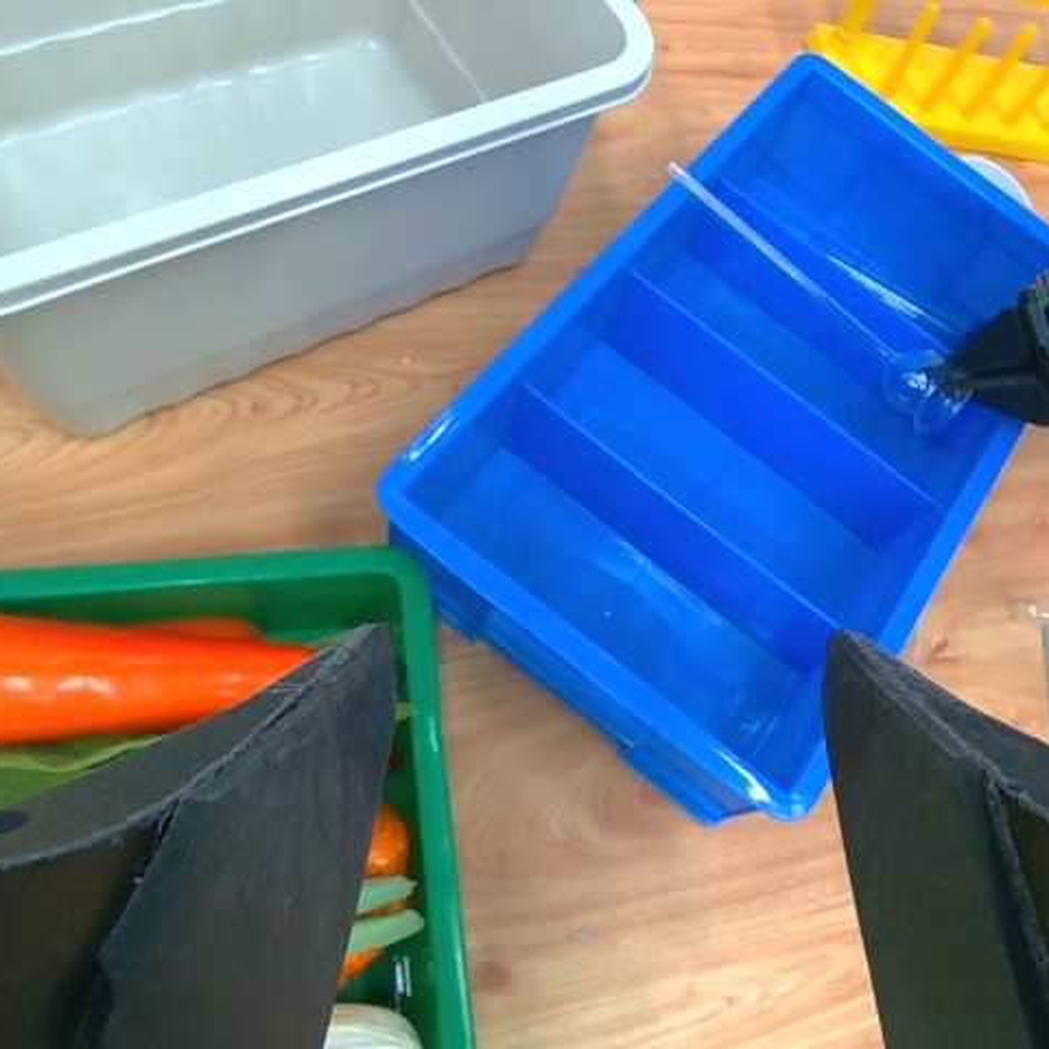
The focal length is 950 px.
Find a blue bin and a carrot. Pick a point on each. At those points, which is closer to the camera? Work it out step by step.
Blue bin: at (427, 492), depth ≈ 37.9 cm
Carrot: at (1, 674), depth ≈ 29.5 cm
Compare the depths: 29.5 < 37.9
Closer to the camera: carrot
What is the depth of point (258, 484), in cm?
42.1
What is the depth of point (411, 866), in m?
0.333
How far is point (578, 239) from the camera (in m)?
0.515
